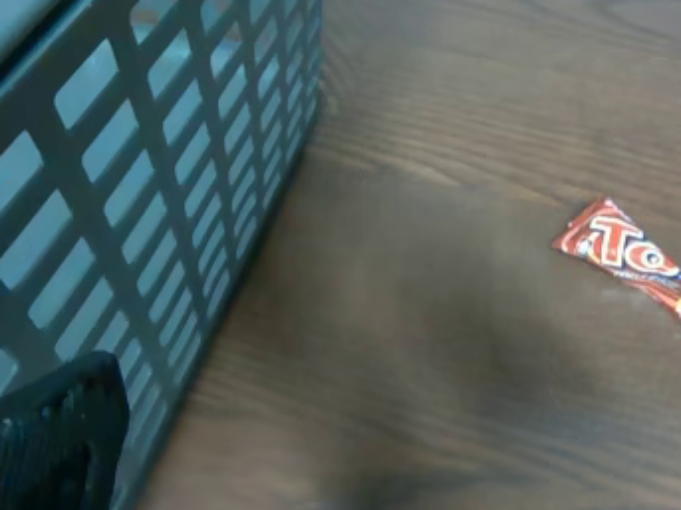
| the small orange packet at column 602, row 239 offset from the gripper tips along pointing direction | 279 millimetres |
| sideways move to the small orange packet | 112 millimetres to the right |
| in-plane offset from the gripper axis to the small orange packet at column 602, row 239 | 112 millimetres to the right / 155 millimetres down |
